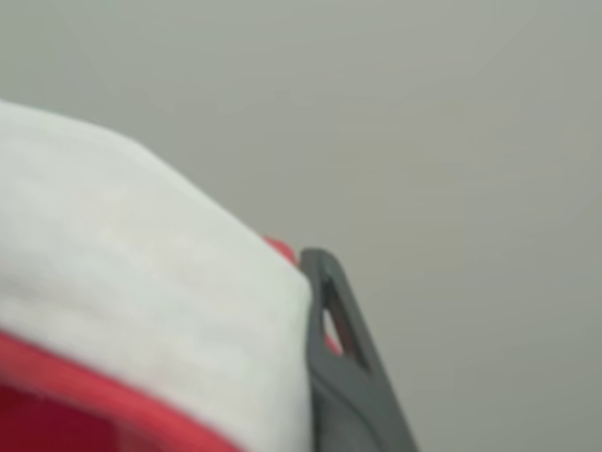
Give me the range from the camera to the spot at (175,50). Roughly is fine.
65 centimeters
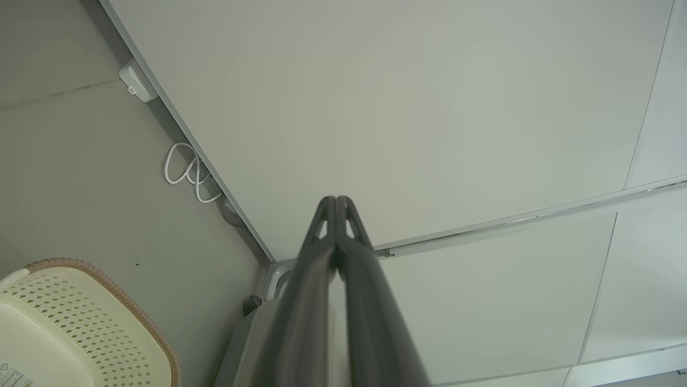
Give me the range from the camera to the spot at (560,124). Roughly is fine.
68 centimeters
